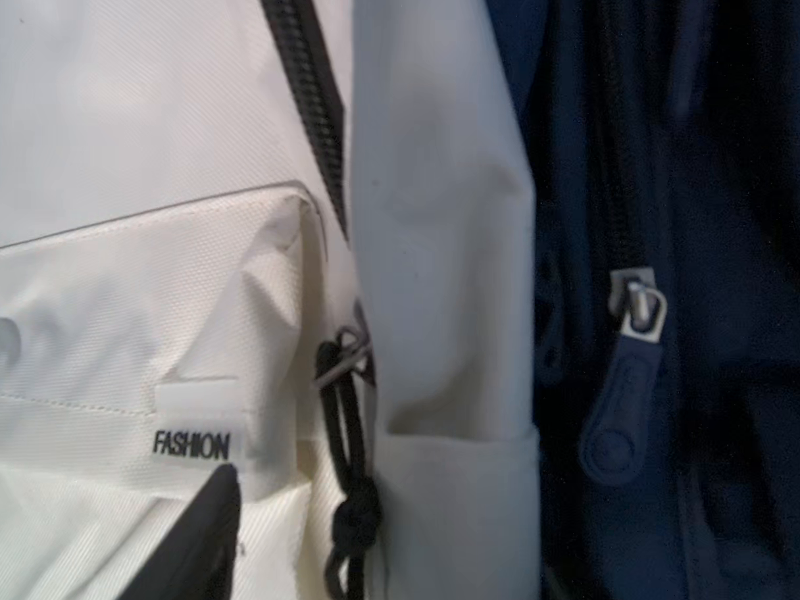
The distance separating the metal zipper slider at pixel 616,427 from the fingertips is 6 centimeters.
